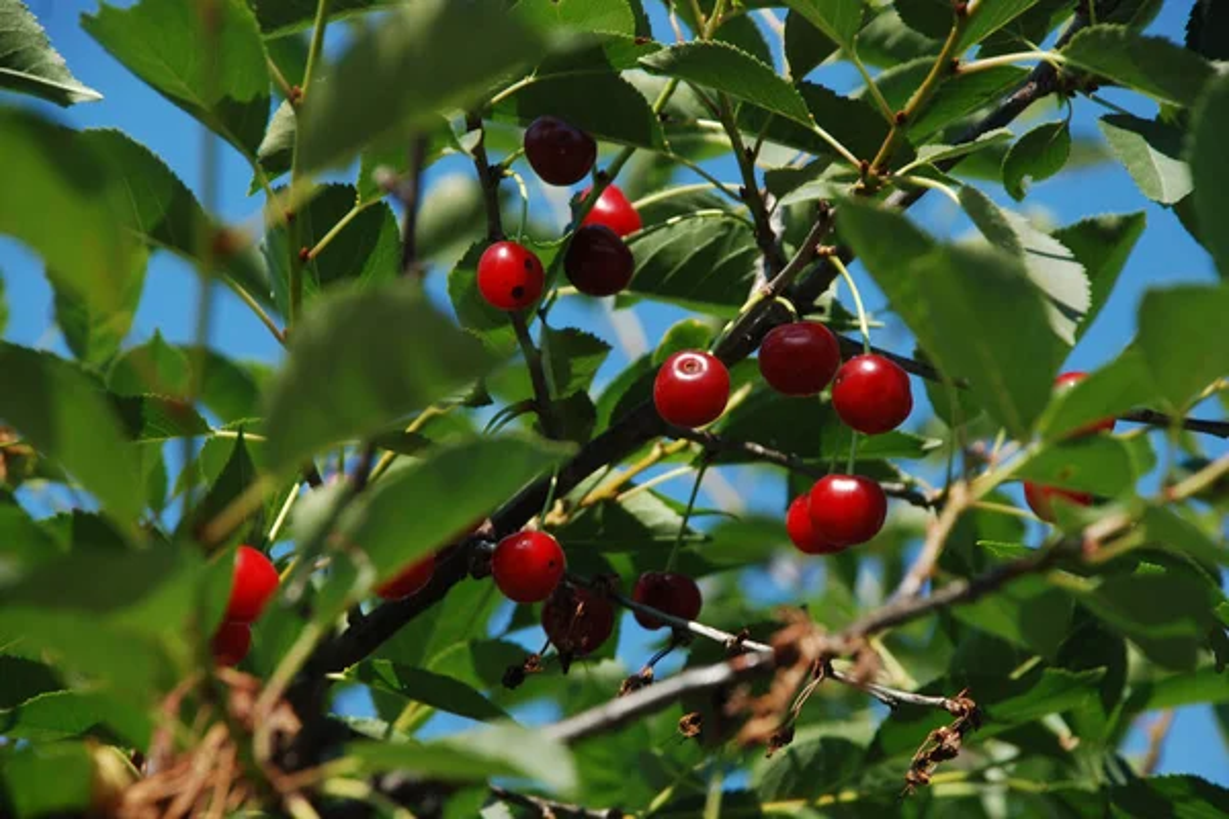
Find the depth of the red cherry at column 799, row 357.
20.2 in
I want to know how far the cherry stem at column 687, row 512 is from the camera.
22.6 in
how far is the spot at column 1213, row 29 from the cherry stem at column 687, row 512 in real life
7.3 in
Camera distance of the spot at column 404, row 340?
13.4 in
Which has the lower depth value, the spot at column 394, row 121 or the spot at column 562, row 105?
The spot at column 394, row 121
What depth would a depth sensor at the camera report for the spot at column 1213, row 29?
21.4 in
Estimate the real-world distance between the red cherry at column 799, row 357 and the spot at column 404, row 340.
7.4 in
